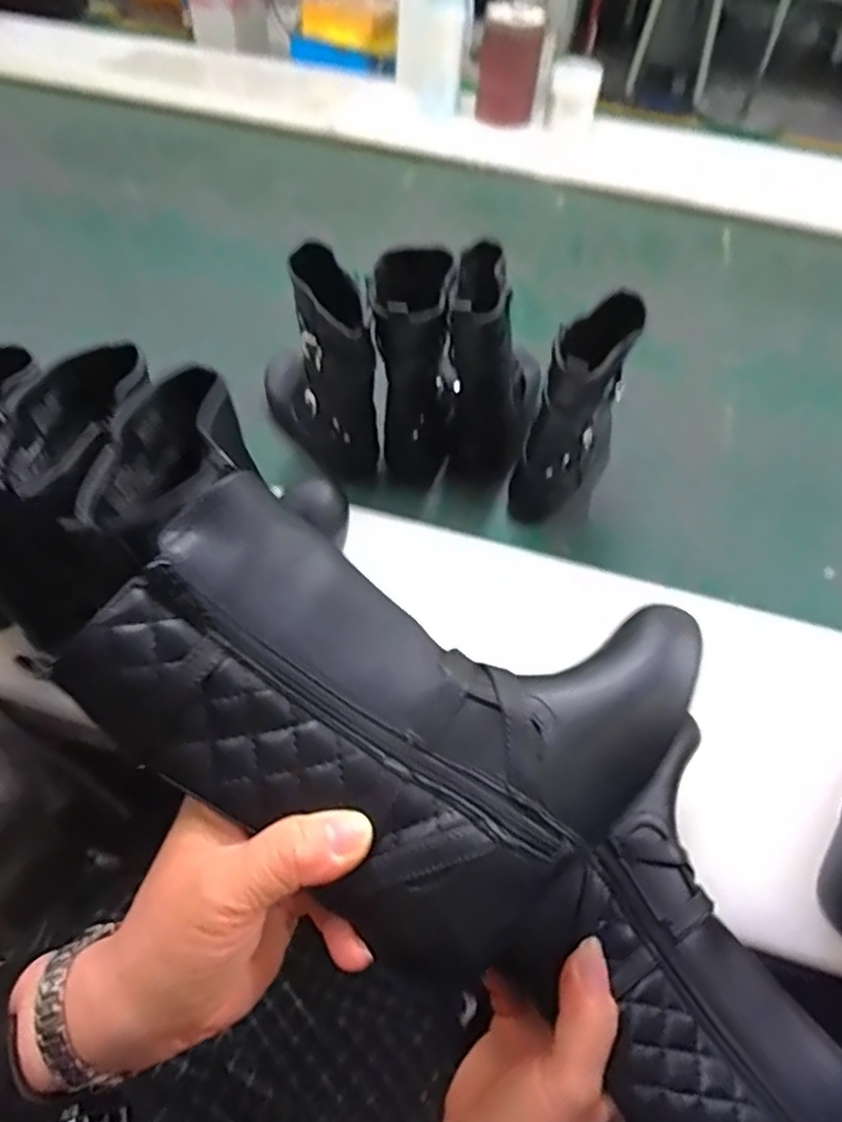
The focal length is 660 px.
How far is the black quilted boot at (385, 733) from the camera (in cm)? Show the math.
Endpoints: (66, 642), (618, 816)
Real size ≈ 23.1 cm
Apparent size = √((618 - 66)² + (816 - 642)²) = 579 px
Depth = focal length · real size / apparent size = 660 · 23.1 / 579 = 26.3 cm
